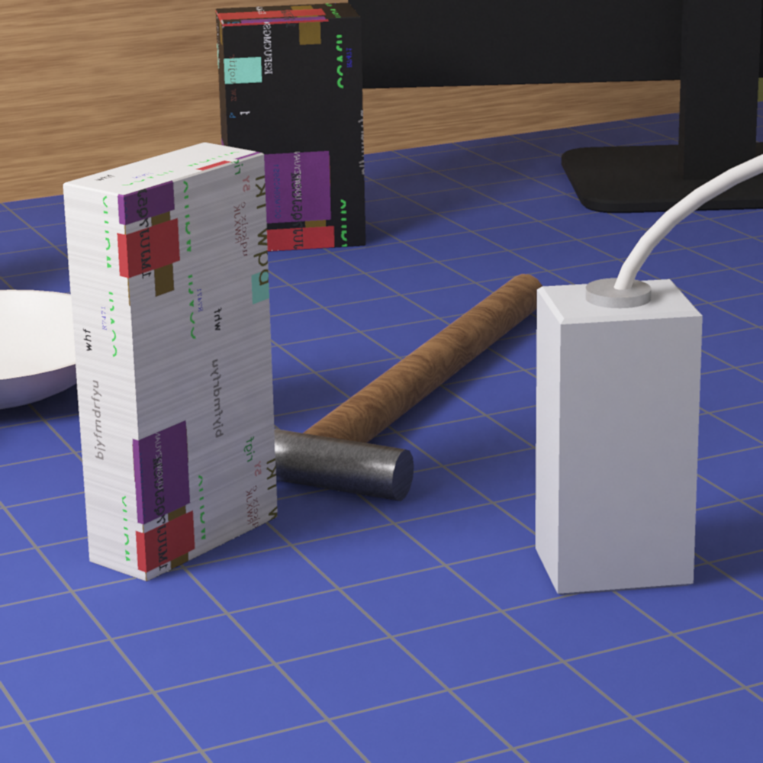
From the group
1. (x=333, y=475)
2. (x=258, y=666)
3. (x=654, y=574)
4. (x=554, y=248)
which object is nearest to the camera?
(x=258, y=666)

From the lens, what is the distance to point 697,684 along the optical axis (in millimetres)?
915

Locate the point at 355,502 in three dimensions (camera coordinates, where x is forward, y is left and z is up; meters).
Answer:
(1.105, 0.013, -0.062)

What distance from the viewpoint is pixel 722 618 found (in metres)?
0.97

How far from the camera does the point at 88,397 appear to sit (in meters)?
1.01

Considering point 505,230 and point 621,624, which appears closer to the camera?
point 621,624

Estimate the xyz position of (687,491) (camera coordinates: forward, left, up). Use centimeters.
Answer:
(98.7, -13.9, -5.0)

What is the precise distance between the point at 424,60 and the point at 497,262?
22.2 cm

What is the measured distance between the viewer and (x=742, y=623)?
3.175 feet

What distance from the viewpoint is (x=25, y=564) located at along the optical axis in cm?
104.2

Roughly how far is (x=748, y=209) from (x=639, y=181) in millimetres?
90

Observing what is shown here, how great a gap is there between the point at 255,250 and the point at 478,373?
284 millimetres

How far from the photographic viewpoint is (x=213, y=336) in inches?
40.23

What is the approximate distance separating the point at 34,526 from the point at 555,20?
72.1 cm

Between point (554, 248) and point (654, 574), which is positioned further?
point (554, 248)

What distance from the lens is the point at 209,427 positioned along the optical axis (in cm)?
103.3

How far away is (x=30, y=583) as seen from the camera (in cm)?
102.1
